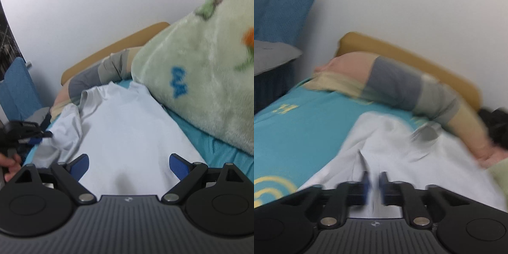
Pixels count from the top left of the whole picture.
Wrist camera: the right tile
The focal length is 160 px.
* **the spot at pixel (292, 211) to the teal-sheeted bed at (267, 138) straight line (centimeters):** 20.1
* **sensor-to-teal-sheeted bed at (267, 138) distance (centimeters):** 20.3
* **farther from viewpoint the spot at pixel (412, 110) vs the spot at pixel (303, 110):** spot at pixel (412, 110)
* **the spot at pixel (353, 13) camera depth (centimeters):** 70.1
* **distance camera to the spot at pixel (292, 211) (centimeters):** 5.8
